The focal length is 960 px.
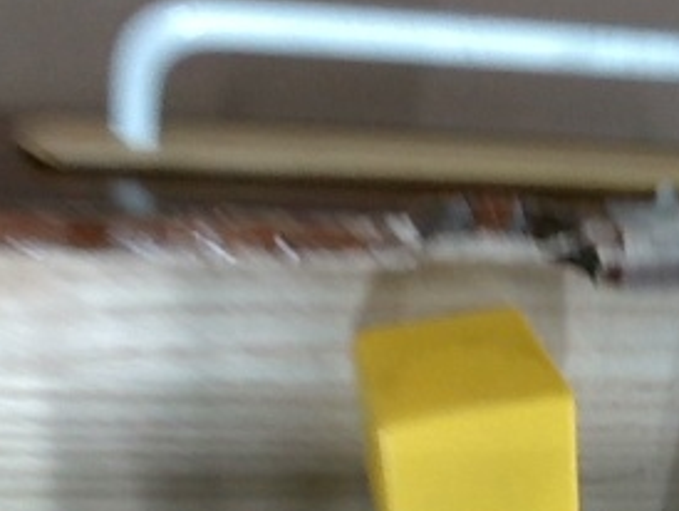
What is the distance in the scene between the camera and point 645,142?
38.8 cm

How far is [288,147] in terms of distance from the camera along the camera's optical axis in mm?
214

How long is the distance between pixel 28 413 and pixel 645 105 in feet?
0.849

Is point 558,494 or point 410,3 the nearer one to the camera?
point 558,494

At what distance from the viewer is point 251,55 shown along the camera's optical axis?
35.4cm

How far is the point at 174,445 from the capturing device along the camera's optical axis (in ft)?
0.902

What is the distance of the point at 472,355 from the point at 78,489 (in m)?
0.121

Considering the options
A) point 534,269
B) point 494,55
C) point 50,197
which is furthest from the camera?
point 534,269

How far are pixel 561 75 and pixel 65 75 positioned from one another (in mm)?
188

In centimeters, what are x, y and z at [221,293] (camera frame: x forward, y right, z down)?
(25.7, -3.1, 1.0)

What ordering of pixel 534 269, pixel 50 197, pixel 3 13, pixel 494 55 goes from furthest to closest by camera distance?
1. pixel 3 13
2. pixel 534 269
3. pixel 494 55
4. pixel 50 197

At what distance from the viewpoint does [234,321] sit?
0.855 feet

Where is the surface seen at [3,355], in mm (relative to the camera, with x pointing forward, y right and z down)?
(259, -88, 26)

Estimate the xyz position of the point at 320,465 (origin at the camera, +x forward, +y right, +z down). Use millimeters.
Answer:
(282, -5, 60)

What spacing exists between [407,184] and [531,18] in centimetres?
18.0

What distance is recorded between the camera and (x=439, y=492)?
22.8 cm

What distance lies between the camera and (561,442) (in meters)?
0.226

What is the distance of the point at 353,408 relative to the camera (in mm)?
274

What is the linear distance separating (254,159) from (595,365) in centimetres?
12.7

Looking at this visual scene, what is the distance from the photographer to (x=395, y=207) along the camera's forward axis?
0.194m

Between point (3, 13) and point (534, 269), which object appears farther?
point (3, 13)

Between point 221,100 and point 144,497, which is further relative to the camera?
point 221,100

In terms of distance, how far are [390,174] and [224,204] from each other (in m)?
0.041
